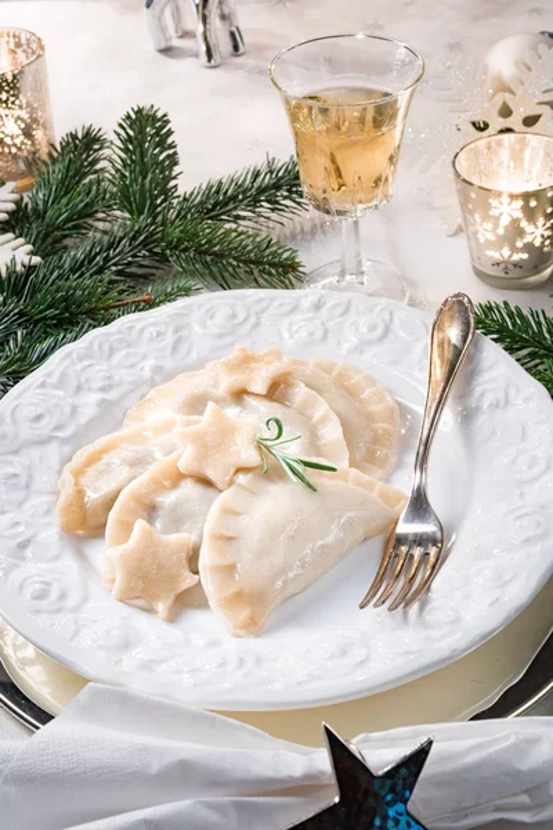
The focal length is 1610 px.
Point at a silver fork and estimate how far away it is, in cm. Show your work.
Position in the image: (418, 512)
Endpoints: (396, 609), (459, 293)
Apparent size = sqrt((459 - 396)^2 + (609 - 293)^2) = 322 px
Physical size ≈ 15.2 cm
Depth = focal length * physical size / apparent size = 1610 * 15.2 / 322 = 76.0 cm
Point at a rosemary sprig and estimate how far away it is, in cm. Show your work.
Position in the image: (284, 457)
Endpoints: (259, 436), (315, 487)
Apparent size = sqrt((315 - 259)^2 + (487 - 436)^2) = 76 px
Physical size ≈ 3.6 cm
Depth = focal length * physical size / apparent size = 1610 * 3.6 / 76 = 76.3 cm
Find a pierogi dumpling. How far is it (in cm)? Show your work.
Position in the image: (285, 538)
Endpoints: (203, 587), (386, 484)
Apparent size = sqrt((386 - 203)^2 + (587 - 484)^2) = 210 px
Physical size ≈ 9.7 cm
Depth = focal length * physical size / apparent size = 1610 * 9.7 / 210 = 74.4 cm
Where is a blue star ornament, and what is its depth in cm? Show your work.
Position in the image: (368, 791)
Endpoints: (289, 829), (419, 775)
Apparent size = sqrt((419 - 289)^2 + (829 - 775)^2) = 141 px
Physical size ≈ 5.3 cm
Depth = focal length * physical size / apparent size = 1610 * 5.3 / 141 = 60.5 cm
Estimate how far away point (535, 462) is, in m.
0.79
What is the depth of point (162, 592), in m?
0.74
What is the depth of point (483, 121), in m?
1.03
